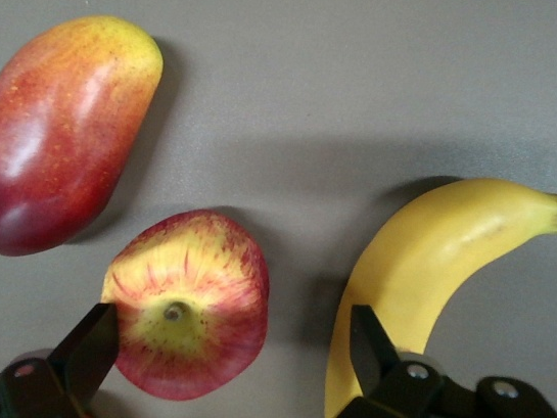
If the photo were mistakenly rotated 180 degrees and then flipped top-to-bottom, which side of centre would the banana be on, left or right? left
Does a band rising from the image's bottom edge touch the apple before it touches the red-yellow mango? yes
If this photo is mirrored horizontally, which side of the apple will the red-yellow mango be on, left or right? right
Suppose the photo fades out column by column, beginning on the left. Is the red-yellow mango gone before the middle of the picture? yes
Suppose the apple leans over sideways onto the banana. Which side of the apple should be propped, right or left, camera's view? right
